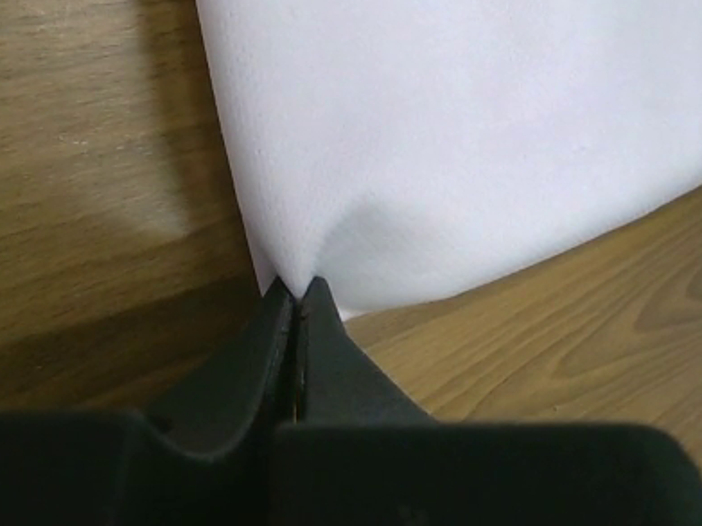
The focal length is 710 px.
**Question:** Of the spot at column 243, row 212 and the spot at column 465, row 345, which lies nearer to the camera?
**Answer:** The spot at column 243, row 212 is nearer.

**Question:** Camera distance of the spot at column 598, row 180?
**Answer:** It's roughly 0.194 m from the lens.

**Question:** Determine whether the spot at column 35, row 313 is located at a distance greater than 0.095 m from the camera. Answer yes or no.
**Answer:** Yes.

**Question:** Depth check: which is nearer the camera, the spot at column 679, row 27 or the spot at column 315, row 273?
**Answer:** It looks like the spot at column 315, row 273 is nearer.

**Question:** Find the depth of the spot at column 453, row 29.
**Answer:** The camera is 0.157 m from the spot at column 453, row 29.

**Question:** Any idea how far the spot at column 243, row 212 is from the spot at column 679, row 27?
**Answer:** approx 0.150 m

